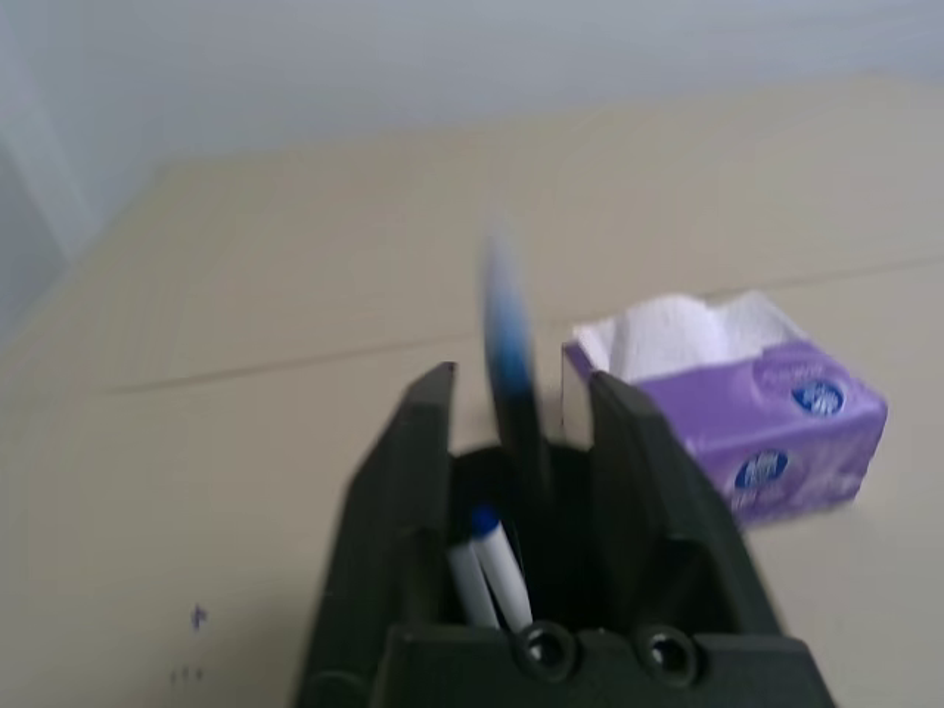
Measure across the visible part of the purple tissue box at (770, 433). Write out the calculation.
True size ~ 7.6 cm
Endpoints: (750, 358), (792, 515)
Apparent size = sqrt((792 - 750)**2 + (515 - 358)**2) = 163 px
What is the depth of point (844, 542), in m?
0.265
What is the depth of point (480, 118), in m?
0.963
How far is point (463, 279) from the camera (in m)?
0.500
